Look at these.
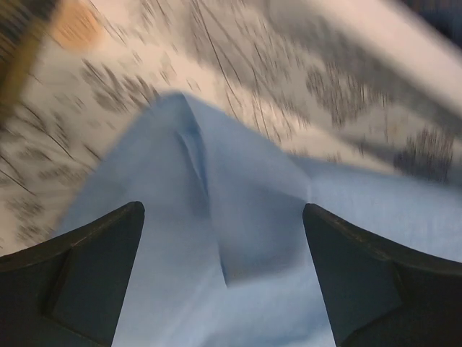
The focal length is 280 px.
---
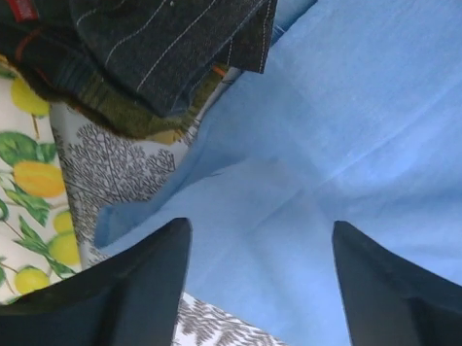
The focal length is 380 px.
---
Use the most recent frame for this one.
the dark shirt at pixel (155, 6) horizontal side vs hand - left
